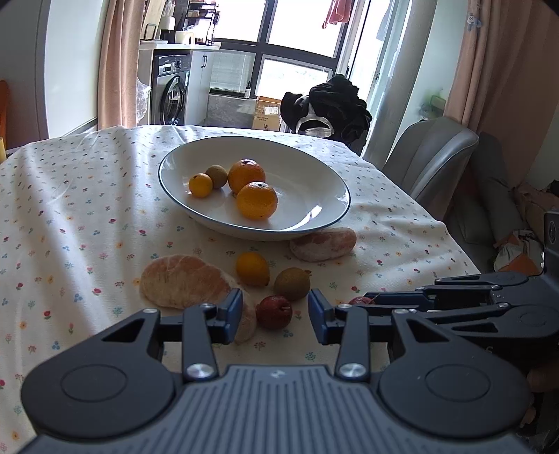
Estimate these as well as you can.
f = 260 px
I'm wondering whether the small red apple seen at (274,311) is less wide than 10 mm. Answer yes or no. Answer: no
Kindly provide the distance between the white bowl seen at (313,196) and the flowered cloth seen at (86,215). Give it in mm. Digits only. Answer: 258
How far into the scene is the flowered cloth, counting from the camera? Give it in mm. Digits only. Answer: 215
